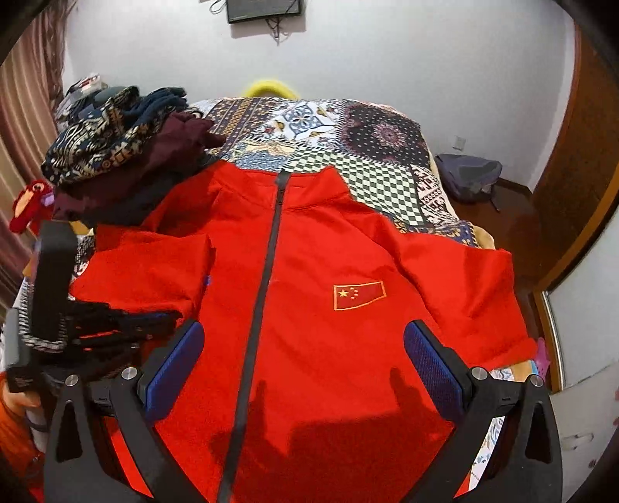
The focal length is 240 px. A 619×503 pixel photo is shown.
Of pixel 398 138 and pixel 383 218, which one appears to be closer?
pixel 383 218

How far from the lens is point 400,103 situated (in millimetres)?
1092

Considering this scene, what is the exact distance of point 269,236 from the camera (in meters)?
0.32

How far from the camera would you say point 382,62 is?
2.999 feet

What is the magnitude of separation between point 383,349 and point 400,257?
121 millimetres

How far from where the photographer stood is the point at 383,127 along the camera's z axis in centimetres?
55.5

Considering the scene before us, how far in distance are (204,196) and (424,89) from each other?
137.5 centimetres

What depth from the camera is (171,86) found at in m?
1.06

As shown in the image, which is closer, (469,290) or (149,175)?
(469,290)

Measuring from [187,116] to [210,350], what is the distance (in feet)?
0.98

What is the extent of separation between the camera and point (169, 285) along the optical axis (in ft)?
0.81

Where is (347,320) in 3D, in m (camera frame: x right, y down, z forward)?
(0.045, 0.063, 0.228)

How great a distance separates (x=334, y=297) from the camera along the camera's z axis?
0.26 metres

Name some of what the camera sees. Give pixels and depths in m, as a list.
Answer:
- patchwork-covered bed (371, 155): 0.510 m
- red jacket (329, 348): 0.202 m

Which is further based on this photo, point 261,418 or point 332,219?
point 332,219

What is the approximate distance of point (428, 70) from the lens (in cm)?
87.9

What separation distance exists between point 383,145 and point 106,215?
1.983 feet

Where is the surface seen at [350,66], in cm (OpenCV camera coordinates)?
(25.6, -101.7, 96.7)
